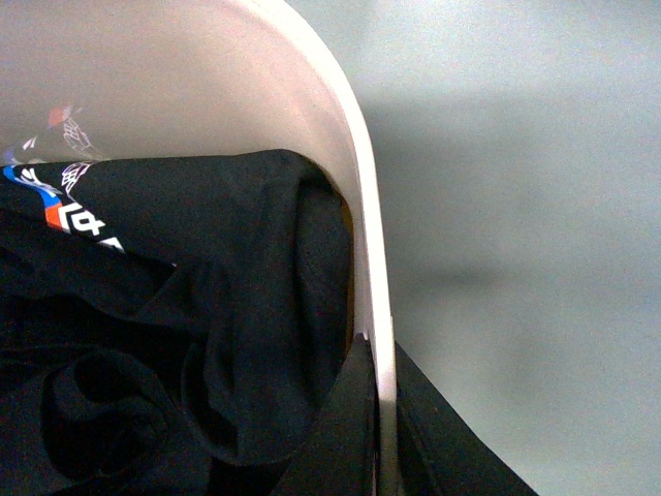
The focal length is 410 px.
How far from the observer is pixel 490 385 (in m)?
0.29

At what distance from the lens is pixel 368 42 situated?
329mm

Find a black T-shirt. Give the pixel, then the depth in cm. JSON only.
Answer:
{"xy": [187, 311], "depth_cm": 22.0}

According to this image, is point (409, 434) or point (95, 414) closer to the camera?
point (409, 434)

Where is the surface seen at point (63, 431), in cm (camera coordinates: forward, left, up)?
(20.7, 13.6, -9.1)

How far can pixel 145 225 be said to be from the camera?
8.32 inches

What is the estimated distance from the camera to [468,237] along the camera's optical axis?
30.6 cm

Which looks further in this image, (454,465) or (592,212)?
(592,212)

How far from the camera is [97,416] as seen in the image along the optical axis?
8.40 inches

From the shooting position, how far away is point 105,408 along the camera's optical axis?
212 millimetres

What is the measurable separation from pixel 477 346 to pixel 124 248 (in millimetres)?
244

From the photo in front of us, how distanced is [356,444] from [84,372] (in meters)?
0.21

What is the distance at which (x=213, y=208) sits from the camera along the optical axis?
19.3 centimetres

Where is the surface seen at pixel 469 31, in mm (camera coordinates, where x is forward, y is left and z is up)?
(321, -109, 175)

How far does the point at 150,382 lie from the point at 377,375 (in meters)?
0.18

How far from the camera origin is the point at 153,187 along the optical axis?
0.663 ft

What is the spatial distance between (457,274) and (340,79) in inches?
9.61

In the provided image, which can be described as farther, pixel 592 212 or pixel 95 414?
pixel 592 212
